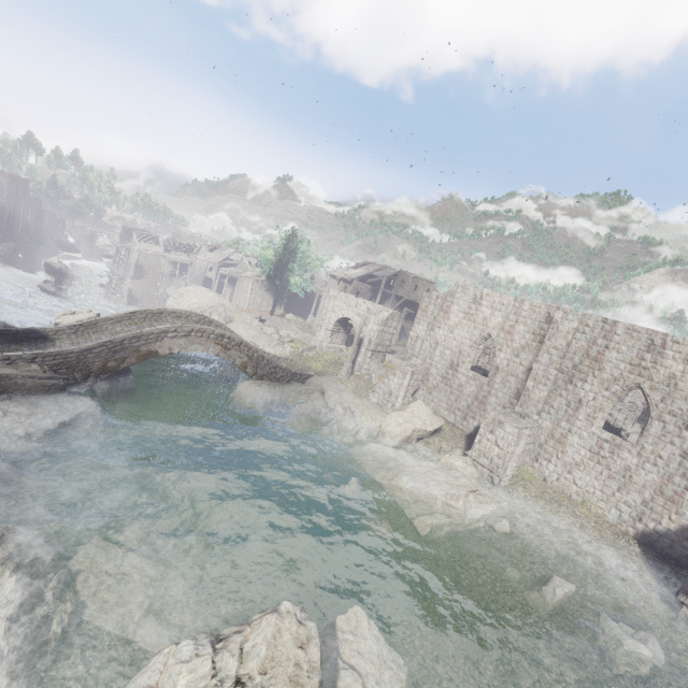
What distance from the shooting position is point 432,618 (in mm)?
11641

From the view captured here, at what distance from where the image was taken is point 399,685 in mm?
8641

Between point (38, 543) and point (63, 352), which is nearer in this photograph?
point (38, 543)

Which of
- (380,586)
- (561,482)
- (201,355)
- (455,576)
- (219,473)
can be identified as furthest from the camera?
(201,355)

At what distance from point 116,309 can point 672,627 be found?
166 feet

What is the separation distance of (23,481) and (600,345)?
26.6m

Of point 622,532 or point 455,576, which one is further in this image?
point 622,532

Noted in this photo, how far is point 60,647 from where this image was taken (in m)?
8.04

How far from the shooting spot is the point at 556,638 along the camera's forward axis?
11.8 metres

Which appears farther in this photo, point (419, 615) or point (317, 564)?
point (317, 564)

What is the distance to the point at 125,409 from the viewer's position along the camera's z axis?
18625 mm

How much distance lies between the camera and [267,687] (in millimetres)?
5859

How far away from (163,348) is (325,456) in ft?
37.3

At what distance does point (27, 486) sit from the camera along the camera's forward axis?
12.0m

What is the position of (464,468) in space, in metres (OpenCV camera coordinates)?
(6.95, 7.14, 19.78)

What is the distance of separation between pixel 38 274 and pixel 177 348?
48.4 m

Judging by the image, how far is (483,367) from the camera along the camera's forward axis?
33.6m

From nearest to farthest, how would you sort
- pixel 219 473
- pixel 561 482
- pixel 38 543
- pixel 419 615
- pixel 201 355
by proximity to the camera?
pixel 38 543 < pixel 419 615 < pixel 219 473 < pixel 561 482 < pixel 201 355

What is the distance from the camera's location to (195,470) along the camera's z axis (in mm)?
16141

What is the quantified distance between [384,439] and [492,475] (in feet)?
21.1

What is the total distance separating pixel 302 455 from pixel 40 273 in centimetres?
5833

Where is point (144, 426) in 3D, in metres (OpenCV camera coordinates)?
(-10.54, 4.35, 18.19)

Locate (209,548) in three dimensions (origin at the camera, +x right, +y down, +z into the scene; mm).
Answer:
(-4798, 7283, 12234)
